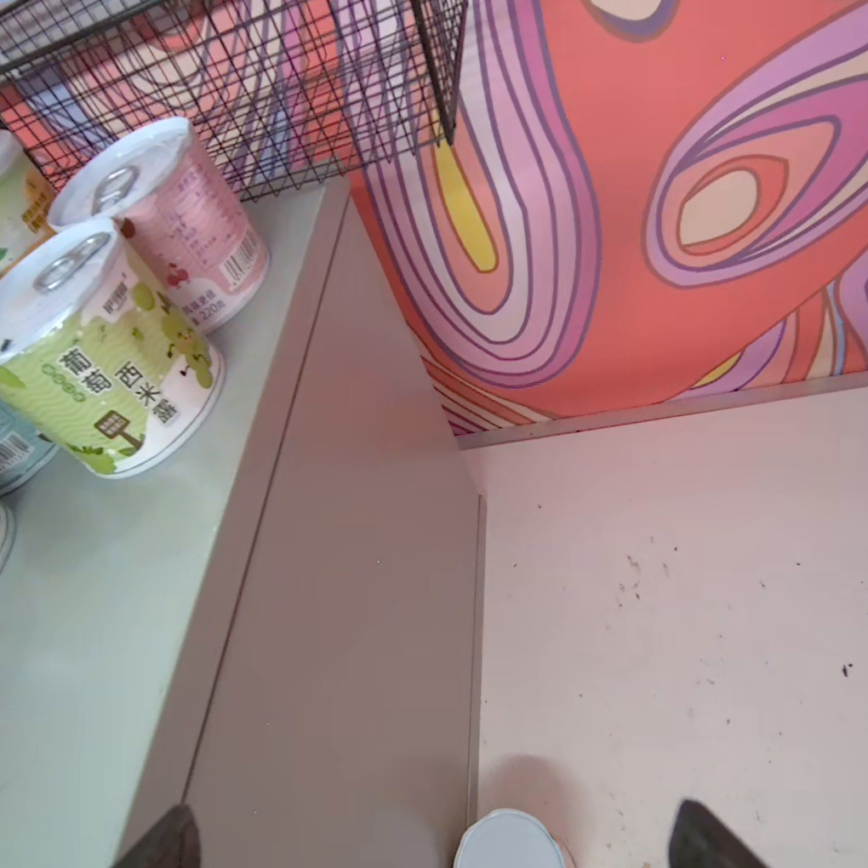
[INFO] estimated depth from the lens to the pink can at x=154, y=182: 23.7 centimeters.
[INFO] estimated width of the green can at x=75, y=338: 9.3 centimeters.
